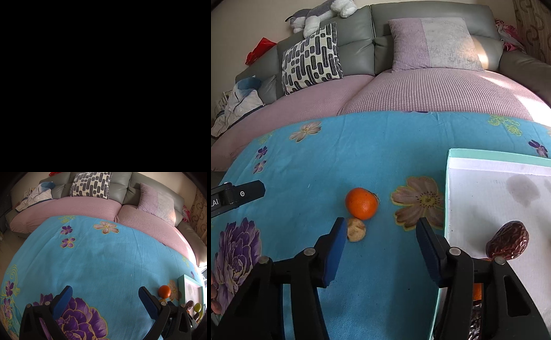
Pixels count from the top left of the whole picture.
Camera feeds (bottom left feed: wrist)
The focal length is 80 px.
depth at the pink-covered sofa at (90, 209) ... 0.354 m.
depth at the tangerine at (164, 291) ... 0.137 m.
depth at the spot at pixel (124, 238) ... 0.238 m.
depth at the spot at pixel (88, 291) ... 0.142 m.
depth at the spot at pixel (129, 308) ... 0.134 m.
depth at the spot at pixel (46, 215) ... 0.336 m.
depth to the spot at pixel (100, 244) ... 0.209 m.
